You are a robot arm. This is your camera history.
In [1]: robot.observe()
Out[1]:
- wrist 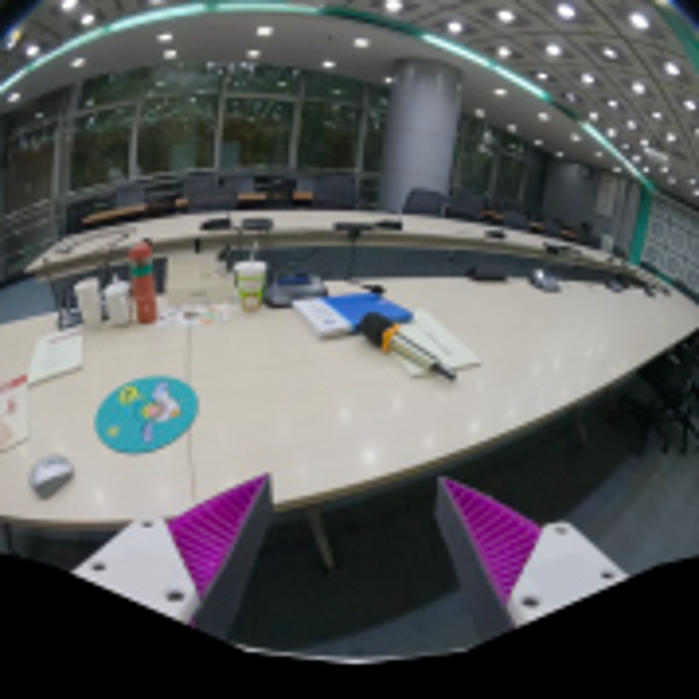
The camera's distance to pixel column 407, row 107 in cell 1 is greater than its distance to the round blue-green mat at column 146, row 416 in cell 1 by 3.096m.
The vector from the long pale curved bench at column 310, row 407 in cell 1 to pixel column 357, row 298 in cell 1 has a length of 0.508m.
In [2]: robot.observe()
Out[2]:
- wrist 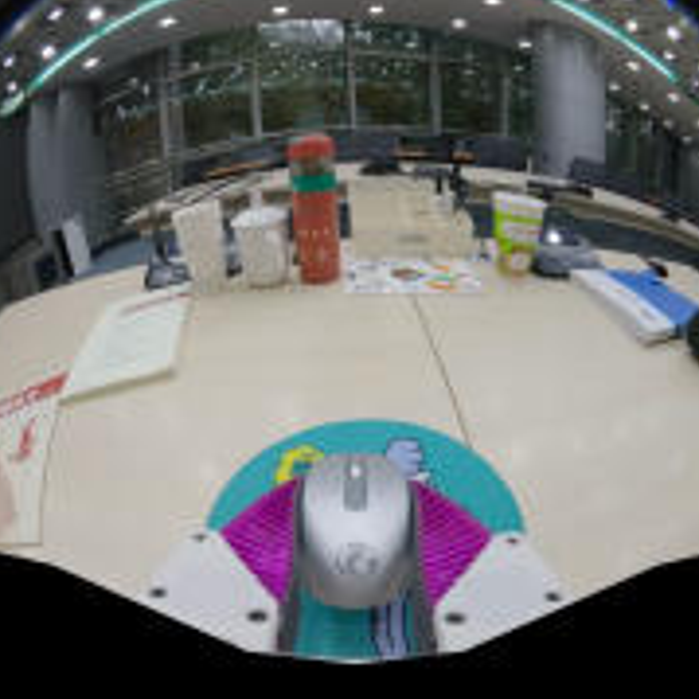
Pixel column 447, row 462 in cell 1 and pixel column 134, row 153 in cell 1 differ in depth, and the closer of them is pixel column 447, row 462 in cell 1.
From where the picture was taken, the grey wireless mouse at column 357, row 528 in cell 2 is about 0.115m away.
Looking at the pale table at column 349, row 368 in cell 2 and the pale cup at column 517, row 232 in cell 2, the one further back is the pale cup.
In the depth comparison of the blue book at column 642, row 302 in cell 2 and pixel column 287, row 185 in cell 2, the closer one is the blue book at column 642, row 302 in cell 2.
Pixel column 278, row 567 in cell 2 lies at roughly 0.079m from the camera.
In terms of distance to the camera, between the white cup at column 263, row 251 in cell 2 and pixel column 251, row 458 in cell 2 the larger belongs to the white cup at column 263, row 251 in cell 2.
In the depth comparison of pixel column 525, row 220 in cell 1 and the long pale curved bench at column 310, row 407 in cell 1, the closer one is the long pale curved bench at column 310, row 407 in cell 1.
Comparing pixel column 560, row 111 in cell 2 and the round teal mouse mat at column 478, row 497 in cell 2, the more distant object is pixel column 560, row 111 in cell 2.
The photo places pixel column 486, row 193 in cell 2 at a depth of 1.517m.
